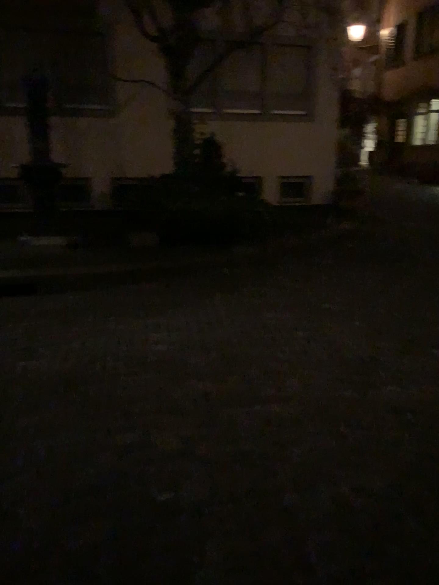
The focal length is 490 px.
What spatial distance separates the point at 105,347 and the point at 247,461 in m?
1.56

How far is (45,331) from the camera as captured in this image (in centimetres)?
366

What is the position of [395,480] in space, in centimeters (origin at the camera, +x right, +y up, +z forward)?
(74, -81, 204)

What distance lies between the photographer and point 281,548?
1.69 m

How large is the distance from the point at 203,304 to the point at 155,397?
1.71 m

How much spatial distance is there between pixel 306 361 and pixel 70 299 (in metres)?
2.35

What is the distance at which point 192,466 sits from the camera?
6.93 ft

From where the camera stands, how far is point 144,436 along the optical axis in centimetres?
233

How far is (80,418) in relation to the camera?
2.47m

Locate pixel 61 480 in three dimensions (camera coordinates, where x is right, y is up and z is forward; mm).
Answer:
(-650, -804, 2014)

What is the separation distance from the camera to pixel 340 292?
4.64m

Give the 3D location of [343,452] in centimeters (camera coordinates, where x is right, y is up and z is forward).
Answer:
(57, -76, 222)

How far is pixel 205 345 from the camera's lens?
3.43 m

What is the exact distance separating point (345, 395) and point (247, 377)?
1.92 feet

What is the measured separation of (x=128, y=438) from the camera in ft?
7.57

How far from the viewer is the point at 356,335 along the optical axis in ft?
11.8

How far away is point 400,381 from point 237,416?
107 centimetres
